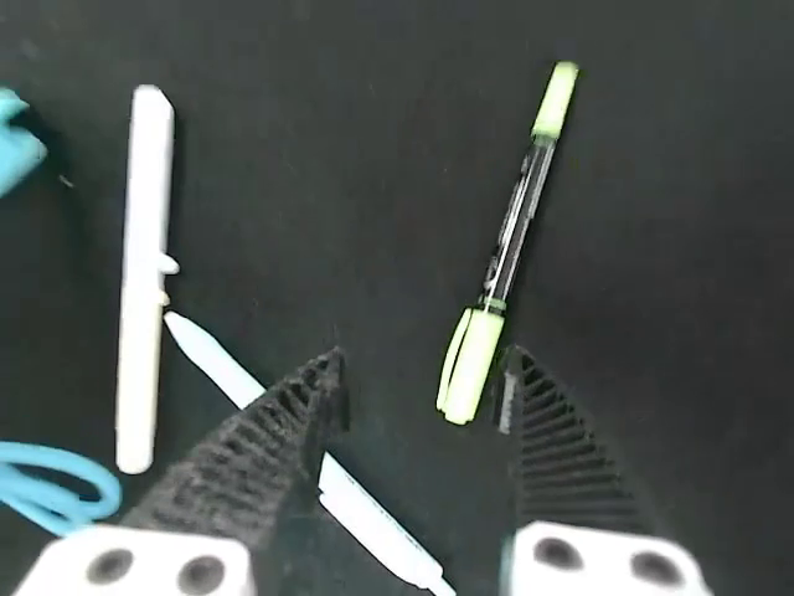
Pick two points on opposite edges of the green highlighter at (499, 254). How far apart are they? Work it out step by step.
Actual size ≈ 14.2 cm
Edge pixels: (450, 421), (557, 63)
Apparent size = √((557 - 450)² + (421 - 63)²) = 374 px
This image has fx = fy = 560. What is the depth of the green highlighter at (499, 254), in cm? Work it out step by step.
Distance = focal length · actual size / apparent size = 560 · 14.2 / 374 = 21.3 cm
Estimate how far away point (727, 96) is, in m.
0.216
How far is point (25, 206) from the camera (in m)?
0.221
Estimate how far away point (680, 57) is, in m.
0.217
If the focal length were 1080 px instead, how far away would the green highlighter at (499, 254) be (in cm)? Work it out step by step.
Distance = focal length · actual size / apparent size = 1080 · 14.2 / 374 = 41.0 cm
